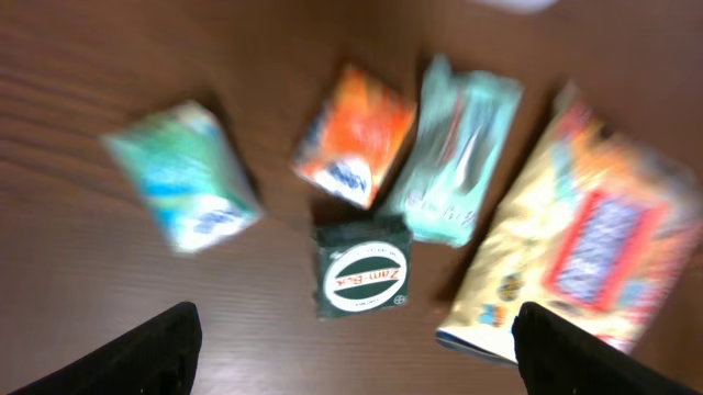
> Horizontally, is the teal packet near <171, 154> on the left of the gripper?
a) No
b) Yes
b)
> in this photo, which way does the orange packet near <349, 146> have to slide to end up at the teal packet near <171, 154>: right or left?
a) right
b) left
b)
